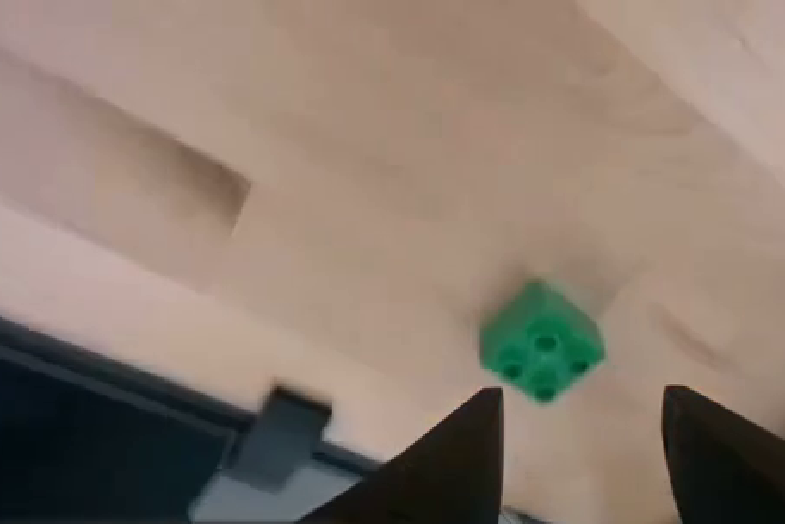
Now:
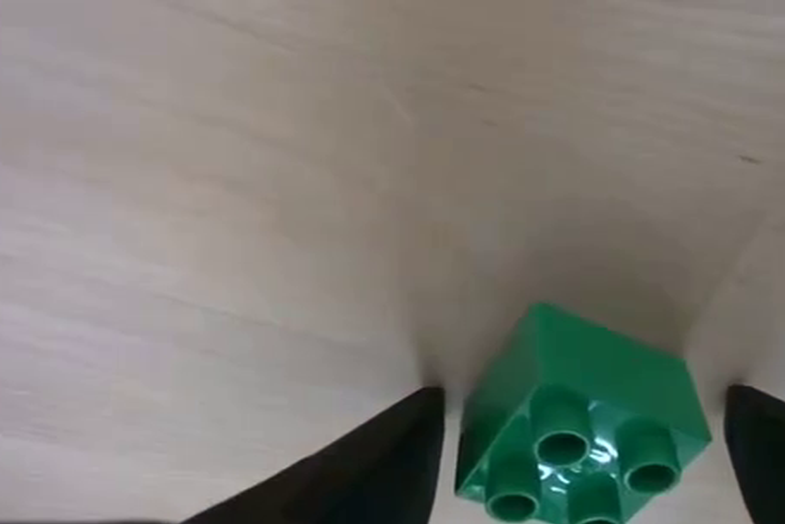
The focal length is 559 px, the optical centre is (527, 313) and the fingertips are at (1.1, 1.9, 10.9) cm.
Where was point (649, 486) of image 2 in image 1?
[576, 370]
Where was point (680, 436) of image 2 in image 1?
[594, 351]
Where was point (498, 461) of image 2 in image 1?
[504, 351]
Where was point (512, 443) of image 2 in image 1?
[512, 344]
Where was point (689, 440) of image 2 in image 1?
[597, 354]
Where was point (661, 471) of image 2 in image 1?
[583, 364]
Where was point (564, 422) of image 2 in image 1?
[550, 331]
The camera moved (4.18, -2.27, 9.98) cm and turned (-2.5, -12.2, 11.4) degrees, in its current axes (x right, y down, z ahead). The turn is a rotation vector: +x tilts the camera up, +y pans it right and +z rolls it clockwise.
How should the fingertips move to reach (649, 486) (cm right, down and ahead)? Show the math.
In image 1: (576, 370)
Lens distortion: small
With the camera's turn undone = (576, 370) rotated by (2.5, 12.2, -11.4) degrees = (707, 324)
Shift in y = 324 - 486 = -162 px
Pixels from centre = 324 - 313 = 11 px
Depth = (focal length × move down - pixels from centre × move ahead) / shift = (559 × (-2.27) - 11 × 9.98) / (-162) = (-1268.93 - 109.78) / (-162) = -1378.71 / (-162) = 8.5 cm
Right of the camera = (x - centre x) × depth / focal length = (649 - 527) × 8.5 / 559 = 1.9 cm
Down from the camera = (y - centre y) × depth / focal length = (486 - 313) × 8.5 / 559 = 2.6 cm
From the fingertips = (right, down, depth) - fingertips = (1.9, 2.6, 8.5) - (1.1, 1.9, 10.9) = (0.8, 0.7, -2.4) cm
Between the fingers? maybe
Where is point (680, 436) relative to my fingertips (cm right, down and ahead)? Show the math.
In image 1: (594, 351)
Lens distortion: small
With the camera's turn undone = (594, 351) rotated by (2.5, 12.2, -11.4) degrees = (723, 301)
Shift in y = 301 - 436 = -135 px
Pixels from centre = 301 - 313 = -12 px
Depth = (focal length × move down - pixels from centre × move ahead) / shift = (559 × (-2.27) - (-12) × 9.98) / (-135) = (-1268.93 - (-119.76)) / (-135) = -1149.17 / (-135) = 8.5 cm
Right of the camera = (x - centre x) × depth / focal length = (680 - 527) × 8.5 / 559 = 2.3 cm
Down from the camera = (y - centre y) × depth / focal length = (436 - 313) × 8.5 / 559 = 1.9 cm
From the fingertips = (right, down, depth) - fingertips = (2.3, 1.9, 8.5) - (1.1, 1.9, 10.9) = (1.2, 0.0, -2.4) cm
Between the fingers? yes
